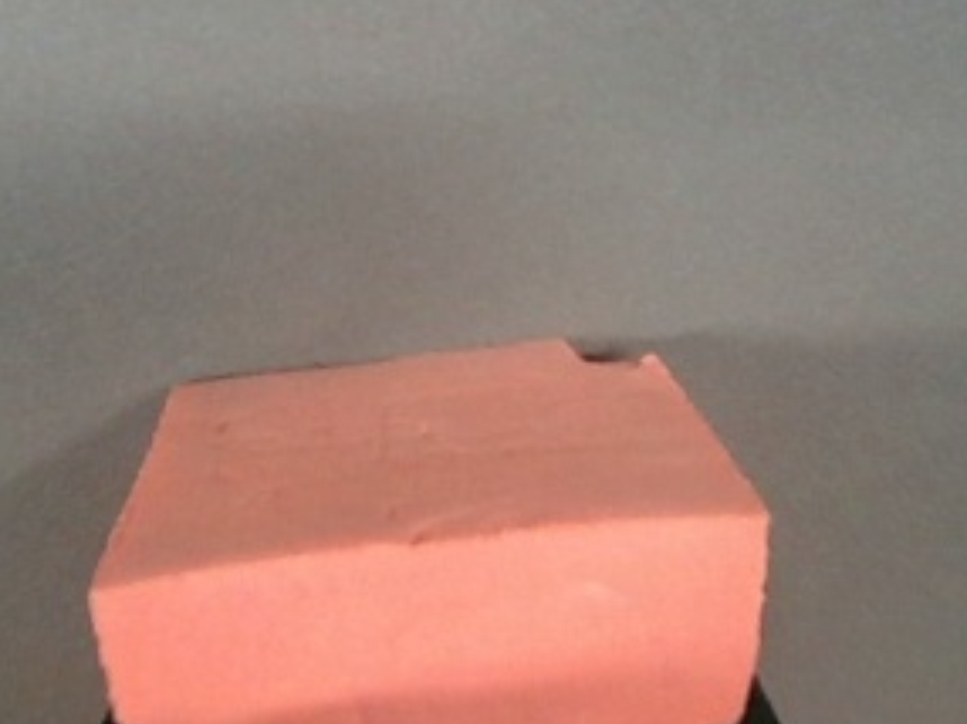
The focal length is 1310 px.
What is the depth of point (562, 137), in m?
0.167
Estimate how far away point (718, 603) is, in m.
0.121
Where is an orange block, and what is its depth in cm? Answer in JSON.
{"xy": [431, 610], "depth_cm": 11.7}
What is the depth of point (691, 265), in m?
0.172
